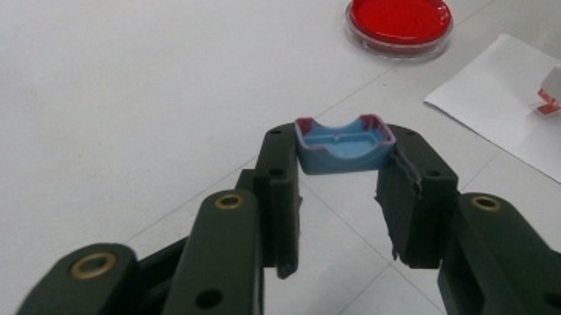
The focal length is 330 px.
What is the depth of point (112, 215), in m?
0.166
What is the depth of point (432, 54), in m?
0.244
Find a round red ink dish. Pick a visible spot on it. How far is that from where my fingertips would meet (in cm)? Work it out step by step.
Where the fingertips would meet: pixel (331, 170), depth ≈ 10.8 cm
Round red ink dish: pixel (401, 28), depth ≈ 24.1 cm
Forward = object depth - fingertip depth = 24.1 - 10.8 = 13.3 cm
Right of the fingertips ≈ 5.7 cm
Down from the fingertips ≈ -10.9 cm
Straight-line distance = √(forward² + right² + down²) = √(13.3² + 5.7² + (-10.9)²) = 18.1 cm
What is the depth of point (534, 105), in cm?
21.5
